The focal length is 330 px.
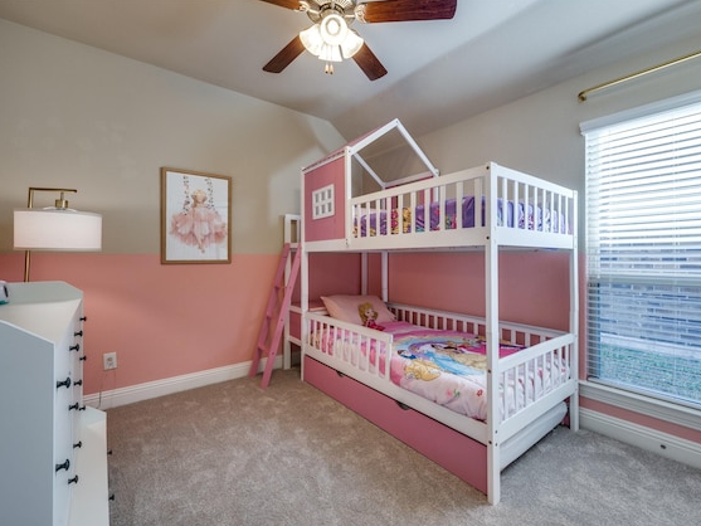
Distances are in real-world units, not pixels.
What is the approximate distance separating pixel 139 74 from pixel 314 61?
135cm

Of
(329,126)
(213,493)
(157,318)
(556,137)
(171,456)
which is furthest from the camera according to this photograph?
(329,126)

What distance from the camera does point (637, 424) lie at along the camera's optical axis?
190cm

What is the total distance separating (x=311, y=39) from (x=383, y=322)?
2.28 metres

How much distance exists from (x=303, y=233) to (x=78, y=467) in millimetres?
2038

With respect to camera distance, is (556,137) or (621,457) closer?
(621,457)

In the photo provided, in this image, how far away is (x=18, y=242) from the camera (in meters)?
1.77

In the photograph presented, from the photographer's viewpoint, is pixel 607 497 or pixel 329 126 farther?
pixel 329 126

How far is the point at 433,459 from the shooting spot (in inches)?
70.1

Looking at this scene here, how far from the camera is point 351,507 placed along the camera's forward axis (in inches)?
58.4

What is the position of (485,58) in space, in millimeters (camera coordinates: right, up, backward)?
(957, 1443, -2285)

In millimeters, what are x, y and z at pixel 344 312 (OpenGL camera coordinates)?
(-46, -444, -2947)

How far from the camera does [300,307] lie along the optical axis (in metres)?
3.19

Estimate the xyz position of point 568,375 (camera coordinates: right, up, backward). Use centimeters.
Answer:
(141, -73, -205)

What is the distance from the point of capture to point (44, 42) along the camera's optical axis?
232 centimetres

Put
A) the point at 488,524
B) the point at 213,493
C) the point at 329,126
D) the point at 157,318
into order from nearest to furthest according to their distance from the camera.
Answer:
the point at 488,524
the point at 213,493
the point at 157,318
the point at 329,126

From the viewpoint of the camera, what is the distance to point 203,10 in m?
2.08

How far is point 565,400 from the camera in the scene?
2.13m

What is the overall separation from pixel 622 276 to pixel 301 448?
2246 mm

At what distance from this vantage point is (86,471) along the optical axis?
1218 millimetres

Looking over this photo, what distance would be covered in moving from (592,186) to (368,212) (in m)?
1.51

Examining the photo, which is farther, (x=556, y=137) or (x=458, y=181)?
(x=556, y=137)

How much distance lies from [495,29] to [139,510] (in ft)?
10.7
